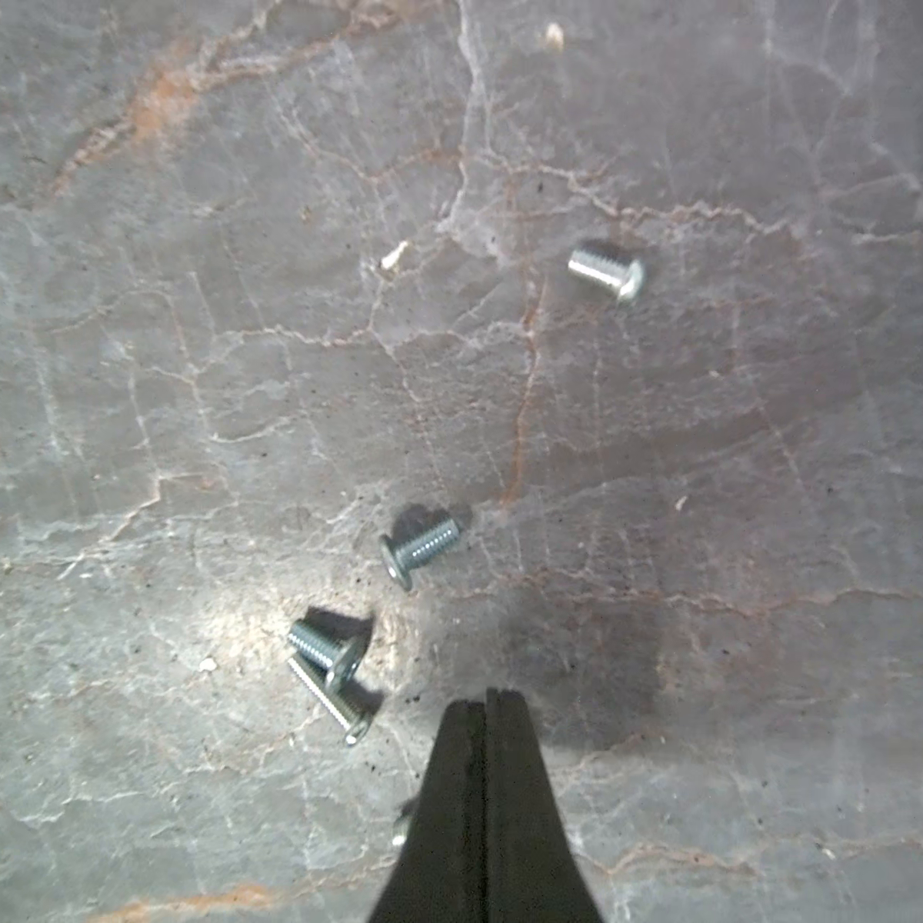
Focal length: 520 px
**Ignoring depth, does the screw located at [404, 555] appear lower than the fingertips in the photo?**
no

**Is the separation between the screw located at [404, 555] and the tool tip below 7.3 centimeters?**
yes

